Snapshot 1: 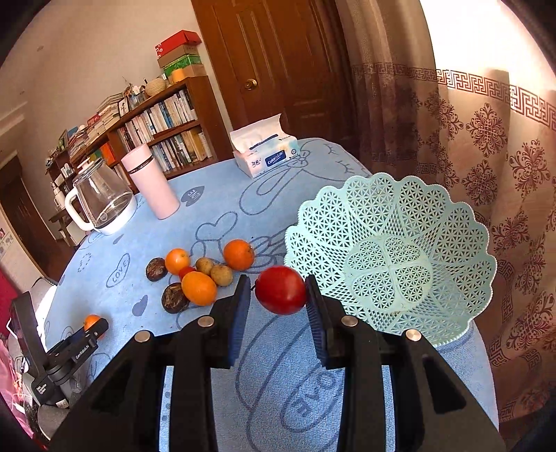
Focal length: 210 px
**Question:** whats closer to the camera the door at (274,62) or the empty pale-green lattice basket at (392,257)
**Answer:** empty pale-green lattice basket

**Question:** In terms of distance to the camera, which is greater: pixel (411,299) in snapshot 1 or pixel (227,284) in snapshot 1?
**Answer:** pixel (227,284) in snapshot 1

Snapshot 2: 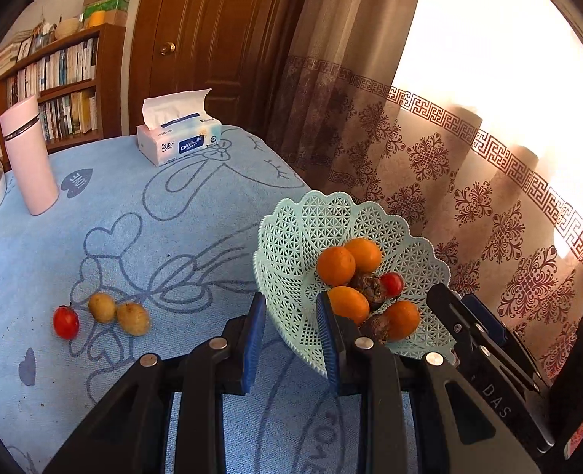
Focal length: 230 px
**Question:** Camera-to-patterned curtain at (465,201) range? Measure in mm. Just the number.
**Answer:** 368

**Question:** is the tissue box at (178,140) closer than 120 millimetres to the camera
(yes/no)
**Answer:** no

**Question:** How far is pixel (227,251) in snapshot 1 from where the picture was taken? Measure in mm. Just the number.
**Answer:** 251

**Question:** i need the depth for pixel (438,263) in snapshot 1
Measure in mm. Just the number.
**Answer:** 188

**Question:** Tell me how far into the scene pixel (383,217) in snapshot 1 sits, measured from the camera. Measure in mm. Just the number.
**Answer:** 251

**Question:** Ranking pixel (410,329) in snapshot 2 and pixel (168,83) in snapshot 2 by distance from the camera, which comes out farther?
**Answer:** pixel (168,83) in snapshot 2

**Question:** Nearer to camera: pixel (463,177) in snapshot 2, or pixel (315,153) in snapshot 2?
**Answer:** pixel (463,177) in snapshot 2

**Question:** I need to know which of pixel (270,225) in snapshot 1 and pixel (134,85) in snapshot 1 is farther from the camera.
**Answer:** pixel (134,85) in snapshot 1

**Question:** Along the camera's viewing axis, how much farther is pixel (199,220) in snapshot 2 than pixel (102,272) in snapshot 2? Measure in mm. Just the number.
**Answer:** 79

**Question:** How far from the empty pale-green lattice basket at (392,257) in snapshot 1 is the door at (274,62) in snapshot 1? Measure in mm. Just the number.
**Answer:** 1233

